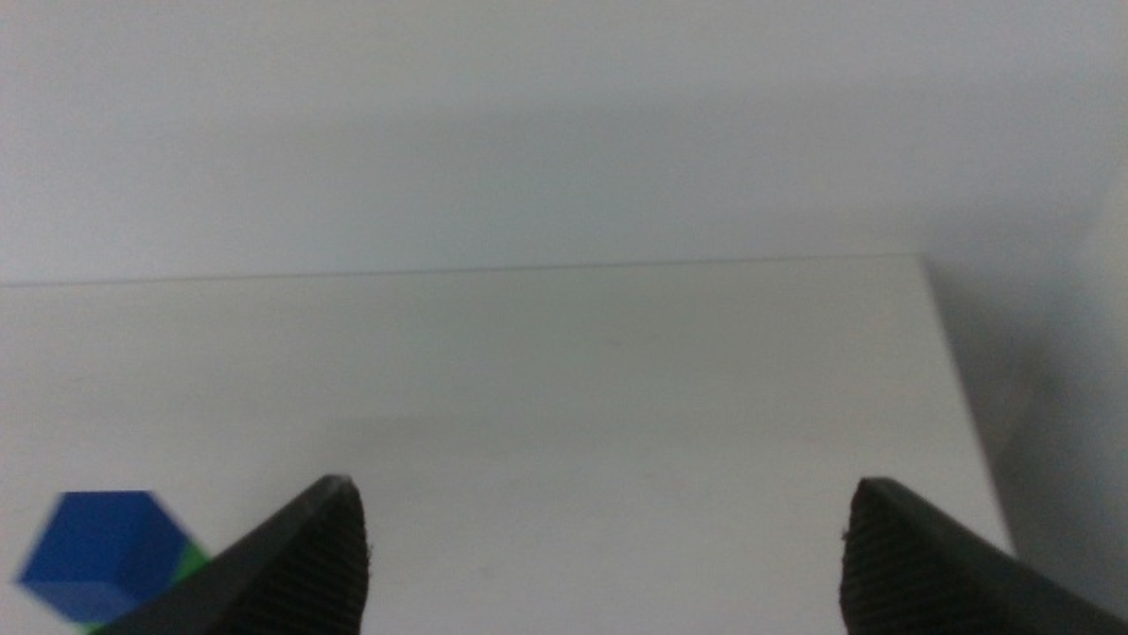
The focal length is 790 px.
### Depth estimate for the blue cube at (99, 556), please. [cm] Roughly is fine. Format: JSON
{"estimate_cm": 41}

